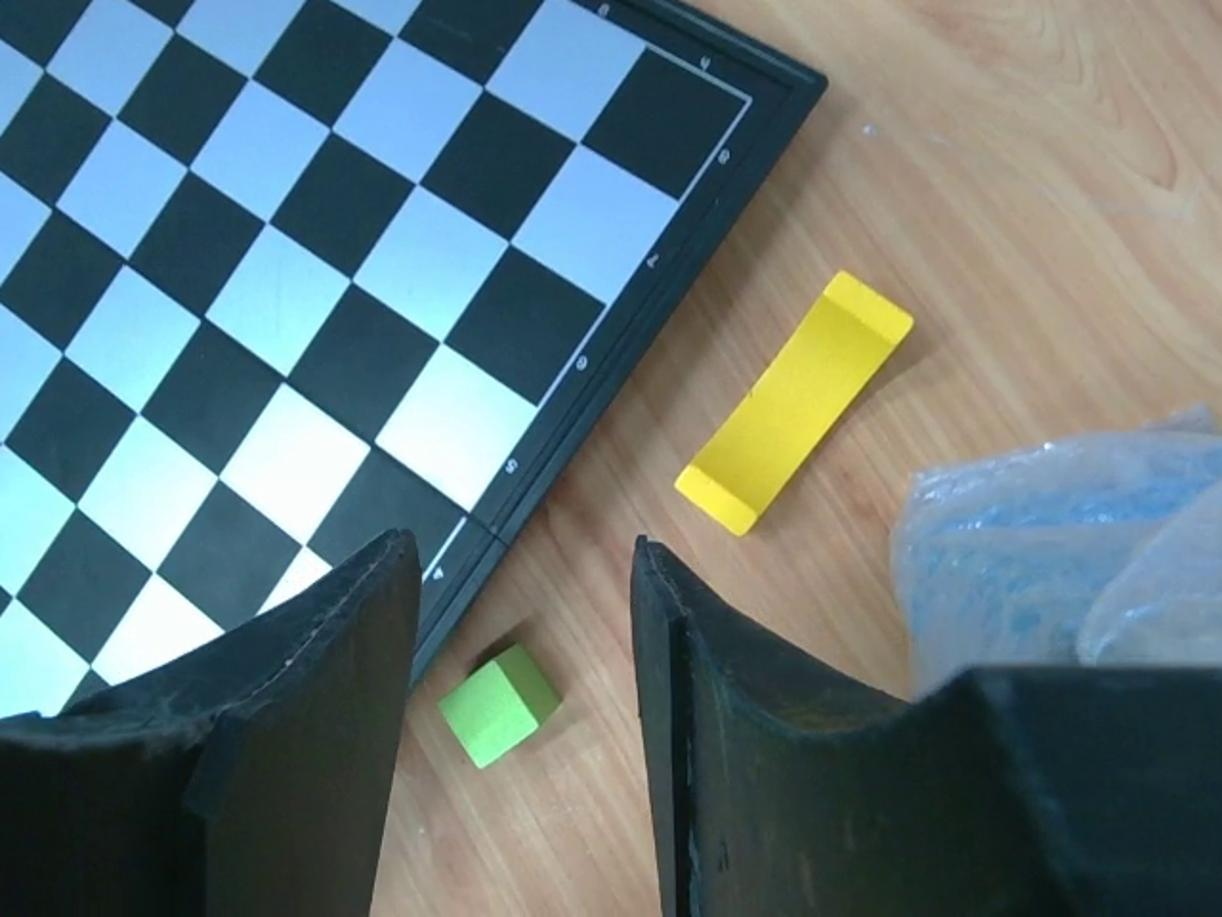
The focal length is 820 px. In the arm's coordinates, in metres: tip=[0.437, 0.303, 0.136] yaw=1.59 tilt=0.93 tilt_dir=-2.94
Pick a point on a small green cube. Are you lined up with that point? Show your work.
Small green cube: at (497, 703)
Where the gripper would land, going straight down: (603, 528)
Offset right in the image ≈ -0.037 m
Offset up in the image ≈ -0.054 m
Image right, in the arm's axes = (cos(yaw), sin(yaw)) = (cos(1.59), sin(1.59)) = (-0.019, 1.000)
Image up, in the arm's axes = (-sin(yaw), cos(yaw)) = (-1.000, -0.019)
Move = offset right × image right + offset up × image up = -0.037 × (-0.019, 1.000) + (-0.054) × (-1.000, -0.019) = (0.055, -0.036) m
Target = tip + move = (0.437, 0.303) + (0.055, -0.036) = (0.492, 0.267) m
Length of the move = √(0.055² + (-0.036)²) = 0.066 m
Lined up (within 0.02 m)? 0.066 ≥ 0.02, so no
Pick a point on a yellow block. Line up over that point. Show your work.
Yellow block: at (797, 405)
Where the gripper would land, going straight down: (603, 528)
Offset right in the image ≈ 0.053 m
Offset up in the image ≈ 0.035 m
Image right, in the arm's axes = (cos(yaw), sin(yaw)) = (cos(1.59), sin(1.59)) = (-0.019, 1.000)
Image up, in the arm's axes = (-sin(yaw), cos(yaw)) = (-1.000, -0.019)
Move = offset right × image right + offset up × image up = 0.053 × (-0.019, 1.000) + 0.035 × (-1.000, -0.019) = (-0.036, 0.052) m
Target = tip + move = (0.437, 0.303) + (-0.036, 0.052) = (0.401, 0.355) m
Length of the move = √((-0.036)² + 0.052²) = 0.063 m
Lined up before moving (within 0.02 m)? 0.063 ≥ 0.02, so no
